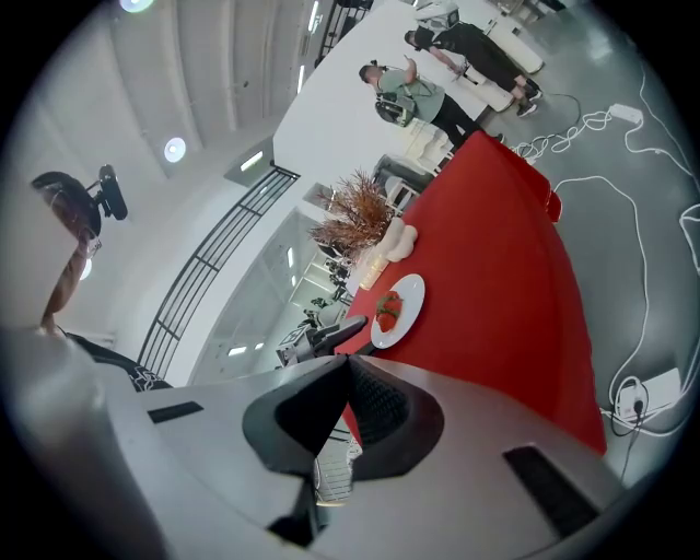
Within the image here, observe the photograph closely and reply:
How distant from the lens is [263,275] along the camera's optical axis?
3.63 meters

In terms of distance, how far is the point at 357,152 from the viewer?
2.69m

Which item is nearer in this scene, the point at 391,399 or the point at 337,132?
the point at 391,399

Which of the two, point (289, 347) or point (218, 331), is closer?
point (289, 347)

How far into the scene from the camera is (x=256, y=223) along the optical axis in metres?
3.06

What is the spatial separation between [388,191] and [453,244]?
248.2cm

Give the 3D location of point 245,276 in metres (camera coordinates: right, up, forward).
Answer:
(-1.960, -0.002, 2.796)

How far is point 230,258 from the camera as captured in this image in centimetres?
271.2

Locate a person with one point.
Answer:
(411, 90)

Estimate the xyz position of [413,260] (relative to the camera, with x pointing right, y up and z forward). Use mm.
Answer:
(143, 34, 356)

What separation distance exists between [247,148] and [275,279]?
12.883 feet

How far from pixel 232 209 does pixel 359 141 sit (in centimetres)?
301.1

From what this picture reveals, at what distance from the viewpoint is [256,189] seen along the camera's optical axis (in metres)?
3.45

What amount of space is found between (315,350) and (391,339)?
132 mm

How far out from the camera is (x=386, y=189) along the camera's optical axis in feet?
7.89

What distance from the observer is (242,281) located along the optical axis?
2.75 metres

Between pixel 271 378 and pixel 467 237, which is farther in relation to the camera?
pixel 467 237

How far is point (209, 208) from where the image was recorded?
2.94 m
